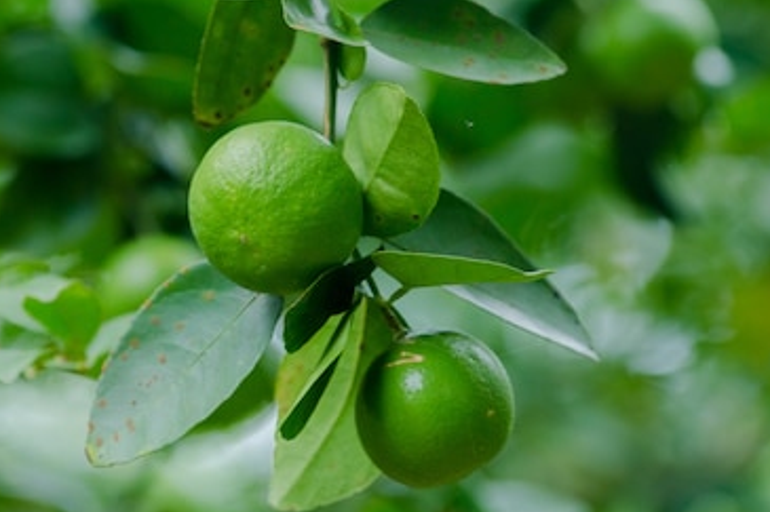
Roughly how far is the leaf with brown spot seen at (178, 363) from the cluster of limes seen at (315, 230) in the actual scene? Use a full sentence.
Answer: The vector from the leaf with brown spot seen at (178, 363) to the cluster of limes seen at (315, 230) has a length of 5.0 cm.
So how far away from us is the green lime seen at (275, 207) in this picture? Use a full sentence.
Answer: The green lime seen at (275, 207) lies at roughly 59.3 cm from the camera.
Depth ordering question: the surface at (602, 47) in front of the cluster of limes relative to the camera? Answer yes or no.
Answer: No
What distance is the dark green leaf seen at (332, 428) from the camera at? Use a full sentence.
Answer: In camera coordinates, the dark green leaf seen at (332, 428) has a depth of 65.4 cm.
